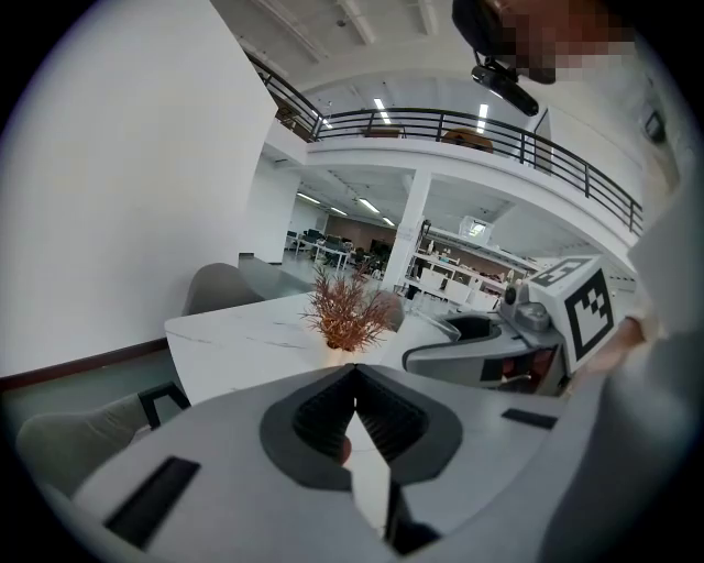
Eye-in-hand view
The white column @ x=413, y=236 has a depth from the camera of 218.9 centimetres.
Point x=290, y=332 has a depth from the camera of 50.8 centimetres.
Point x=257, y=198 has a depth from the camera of 354.4 centimetres.
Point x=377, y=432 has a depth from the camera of 7.5 centimetres.
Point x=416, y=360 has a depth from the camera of 11.2 centimetres.
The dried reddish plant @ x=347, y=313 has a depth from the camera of 34.1 centimetres.
